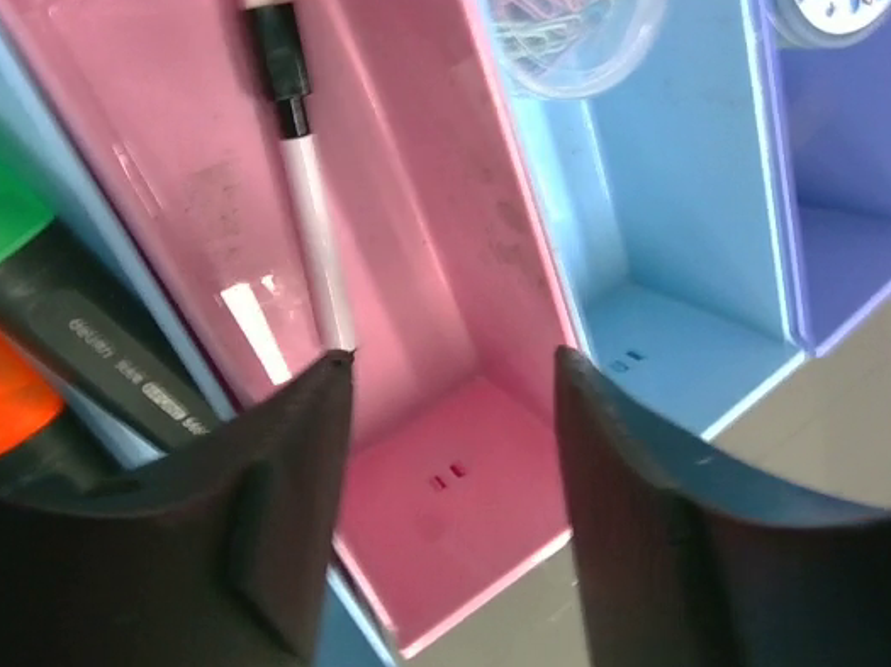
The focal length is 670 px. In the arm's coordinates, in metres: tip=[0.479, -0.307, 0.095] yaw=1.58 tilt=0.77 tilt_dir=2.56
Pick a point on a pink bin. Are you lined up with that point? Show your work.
Pink bin: pixel (117, 5)
Going straight down, the gripper lands at: (351, 293)
Gap right in the image ≈ -0.056 m
Gap up in the image ≈ 0.081 m
Image right, in the arm's axes = (cos(yaw), sin(yaw)) = (cos(1.58), sin(1.58)) = (-0.009, 1.000)
Image up, in the arm's axes = (-sin(yaw), cos(yaw)) = (-1.000, -0.009)
Move = gap right × image right + gap up × image up = -0.056 × (-0.009, 1.000) + 0.081 × (-1.000, -0.009) = (-0.080, -0.057) m
New position = tip + move = (0.479, -0.307) + (-0.080, -0.057) = (0.399, -0.364) m
Length of the move = √((-0.080)² + (-0.057)²) = 0.098 m
Lined up (within 0.02 m)? 0.098 ≥ 0.02, so no
